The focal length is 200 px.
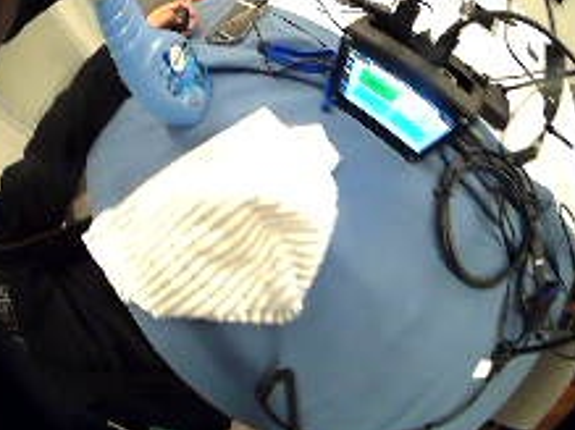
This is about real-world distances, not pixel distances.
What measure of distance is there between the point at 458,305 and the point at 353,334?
120 millimetres

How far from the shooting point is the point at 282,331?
0.181m

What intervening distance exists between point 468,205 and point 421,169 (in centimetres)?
7.5

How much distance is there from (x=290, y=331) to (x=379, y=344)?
0.088 metres

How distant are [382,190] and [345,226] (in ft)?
0.185

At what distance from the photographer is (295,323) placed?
182 mm

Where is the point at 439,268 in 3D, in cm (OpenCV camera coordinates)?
(15.6, 6.4, 17.9)

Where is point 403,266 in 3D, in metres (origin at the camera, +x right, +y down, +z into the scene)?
(0.113, 0.056, 0.186)

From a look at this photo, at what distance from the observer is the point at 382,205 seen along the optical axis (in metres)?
0.197

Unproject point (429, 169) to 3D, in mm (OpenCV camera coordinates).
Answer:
(161, -46, 194)

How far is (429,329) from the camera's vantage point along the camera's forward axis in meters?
0.171

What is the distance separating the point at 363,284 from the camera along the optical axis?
7.37 inches

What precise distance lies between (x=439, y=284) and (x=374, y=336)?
0.281 ft

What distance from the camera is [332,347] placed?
0.582 feet

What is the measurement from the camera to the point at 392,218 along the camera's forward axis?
194 millimetres

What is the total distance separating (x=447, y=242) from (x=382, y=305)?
0.090 m

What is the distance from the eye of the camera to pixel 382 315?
0.179 meters

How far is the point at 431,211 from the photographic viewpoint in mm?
188
